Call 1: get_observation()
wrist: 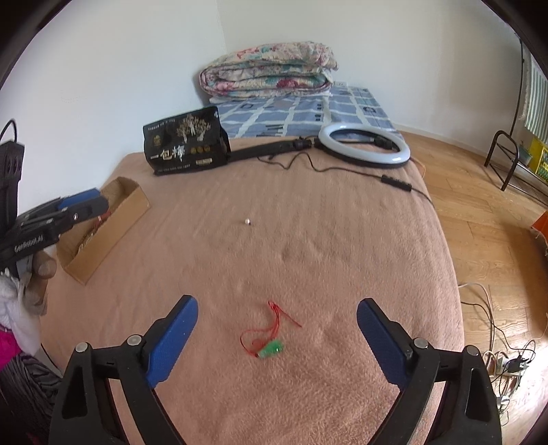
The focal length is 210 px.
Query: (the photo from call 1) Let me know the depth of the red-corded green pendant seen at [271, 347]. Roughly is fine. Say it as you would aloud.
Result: two hundred twenty-four millimetres
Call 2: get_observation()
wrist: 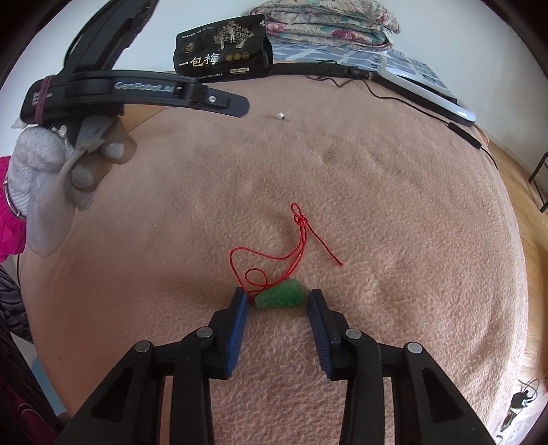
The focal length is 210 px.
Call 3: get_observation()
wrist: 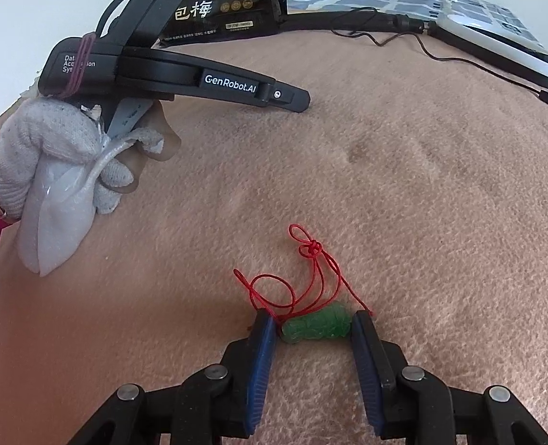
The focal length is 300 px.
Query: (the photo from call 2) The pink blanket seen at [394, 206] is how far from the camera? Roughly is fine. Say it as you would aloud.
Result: one hundred forty-nine millimetres
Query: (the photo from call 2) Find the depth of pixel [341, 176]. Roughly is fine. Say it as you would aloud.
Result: one hundred sixty-eight millimetres
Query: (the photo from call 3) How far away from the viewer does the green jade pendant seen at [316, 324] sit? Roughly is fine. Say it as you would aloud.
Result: one hundred thirteen millimetres
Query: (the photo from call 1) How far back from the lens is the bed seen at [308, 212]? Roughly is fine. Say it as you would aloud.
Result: three hundred fifty-five millimetres
